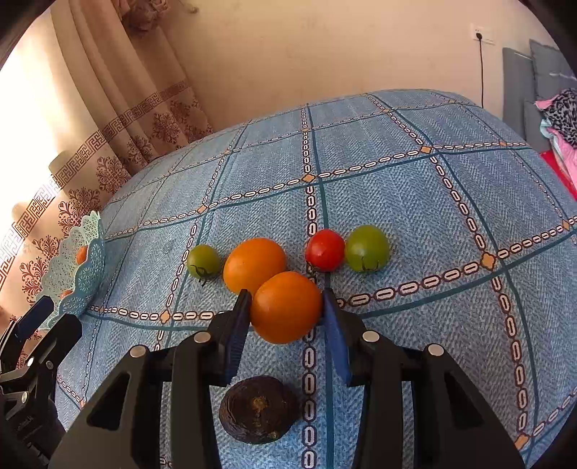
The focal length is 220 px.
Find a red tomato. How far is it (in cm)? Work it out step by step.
Location: (325, 248)
Opposite edges: (314, 266), (338, 234)
Apparent span = sqrt((338 - 314)^2 + (266 - 234)^2) = 40 px
Real span: about 2.5 cm
Depth = focal length * real span / apparent span = 220 * 2.5 / 40 = 13.8 cm
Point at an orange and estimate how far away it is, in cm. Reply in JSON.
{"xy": [287, 303], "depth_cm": 10.3}
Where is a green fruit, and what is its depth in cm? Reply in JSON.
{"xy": [367, 251], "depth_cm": 12.0}
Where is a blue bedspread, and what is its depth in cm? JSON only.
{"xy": [283, 179], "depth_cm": 22.3}
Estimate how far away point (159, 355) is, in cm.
6.6
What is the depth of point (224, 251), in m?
0.19
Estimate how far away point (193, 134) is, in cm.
93.7
